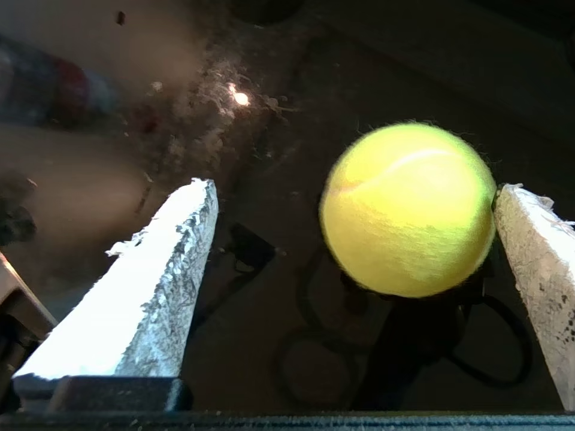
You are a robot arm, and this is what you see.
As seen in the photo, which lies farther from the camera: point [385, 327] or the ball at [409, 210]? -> point [385, 327]
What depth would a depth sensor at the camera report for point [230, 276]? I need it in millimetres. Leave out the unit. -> 217
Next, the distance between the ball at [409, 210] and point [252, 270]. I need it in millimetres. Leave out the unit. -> 113
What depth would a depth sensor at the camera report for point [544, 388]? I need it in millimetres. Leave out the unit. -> 165
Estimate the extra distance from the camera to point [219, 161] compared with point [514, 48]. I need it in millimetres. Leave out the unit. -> 49
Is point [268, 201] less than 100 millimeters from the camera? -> No
